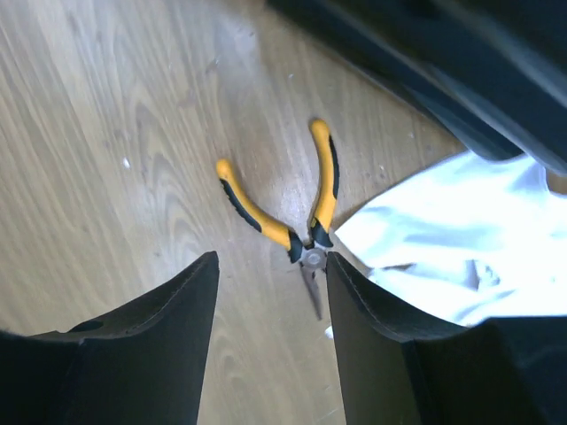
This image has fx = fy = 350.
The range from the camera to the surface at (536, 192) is 10.7 inches.
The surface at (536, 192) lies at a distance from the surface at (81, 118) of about 13.6 inches.
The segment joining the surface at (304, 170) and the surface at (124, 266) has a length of 6.2 inches.
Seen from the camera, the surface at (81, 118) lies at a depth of 9.3 inches.
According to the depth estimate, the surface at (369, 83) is 10.1 inches from the camera.
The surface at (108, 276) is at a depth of 10.6 inches.
